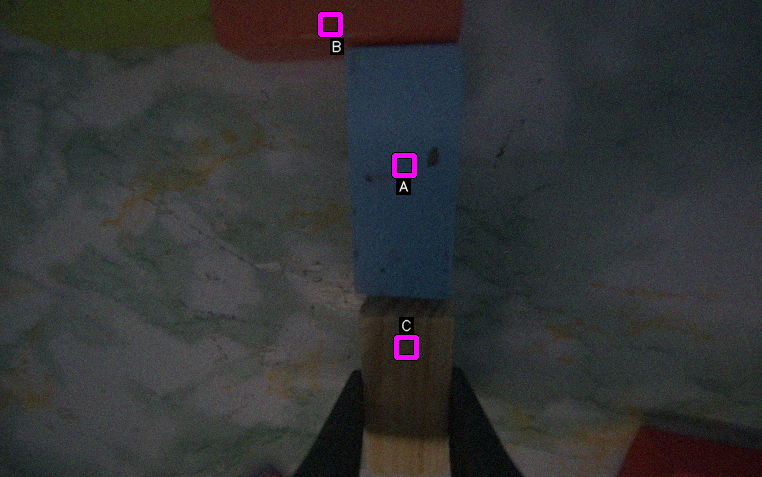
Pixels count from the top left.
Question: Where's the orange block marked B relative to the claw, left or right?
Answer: left

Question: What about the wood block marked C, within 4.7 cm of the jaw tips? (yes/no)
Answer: Yes

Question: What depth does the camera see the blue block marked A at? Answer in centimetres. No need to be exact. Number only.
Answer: 7

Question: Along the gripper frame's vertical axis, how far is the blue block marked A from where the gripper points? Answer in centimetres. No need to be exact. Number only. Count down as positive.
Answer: -7

